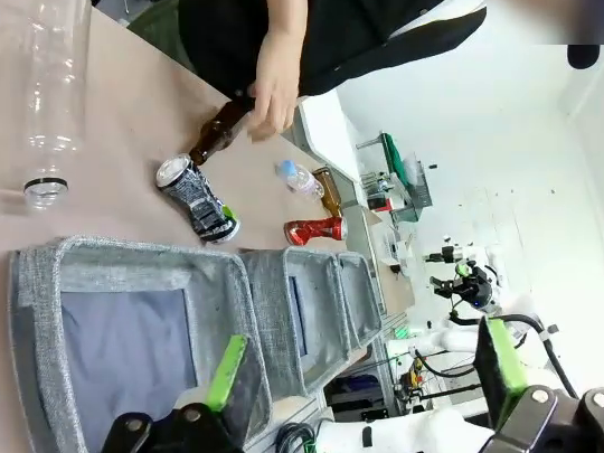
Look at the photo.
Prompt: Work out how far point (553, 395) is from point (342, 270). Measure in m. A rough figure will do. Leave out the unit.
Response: 1.04

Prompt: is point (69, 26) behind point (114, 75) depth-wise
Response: no

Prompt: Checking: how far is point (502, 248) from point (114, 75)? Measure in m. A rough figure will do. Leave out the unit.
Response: 3.30

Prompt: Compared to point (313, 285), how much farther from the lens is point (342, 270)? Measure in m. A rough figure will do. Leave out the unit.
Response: 0.31

